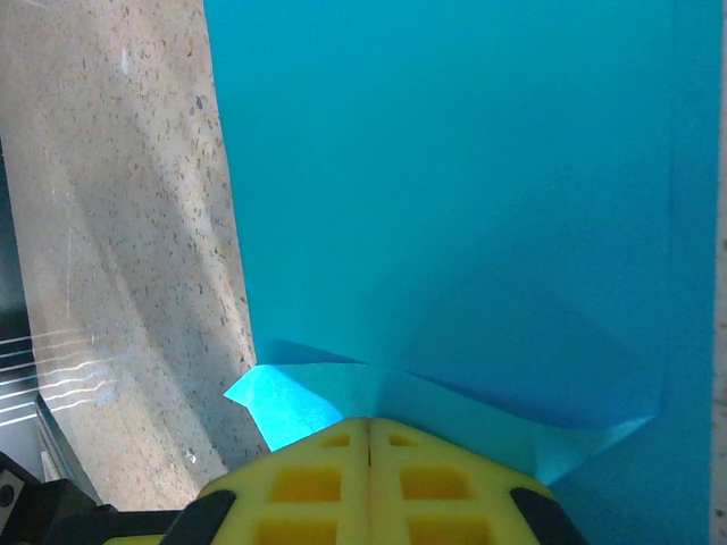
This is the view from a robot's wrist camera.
> What's the camera's distance to the paper seen at (454, 193)?
[A] 7.2 cm [B] 19.0 cm [C] 11.7 cm [D] 30.9 cm
A
> Give the depth of the spot at pixel (527, 370) relative to the camera.
[A] 6.8 cm [B] 11.0 cm [C] 18.0 cm
A
> In this picture, how far from the camera is the spot at pixel (650, 233)?
[A] 1.6 cm [B] 2.9 cm [C] 5.3 cm [D] 9.9 cm
C
> Which is nearer to the camera, would you say: the spot at pixel (142, 425) or the spot at pixel (22, 286)?
[A] the spot at pixel (22, 286) [B] the spot at pixel (142, 425)
B
> Is the spot at pixel (83, 220) nearer the camera than the spot at pixel (258, 165), or is it the reverse?
[A] the spot at pixel (258, 165) [B] the spot at pixel (83, 220)
A
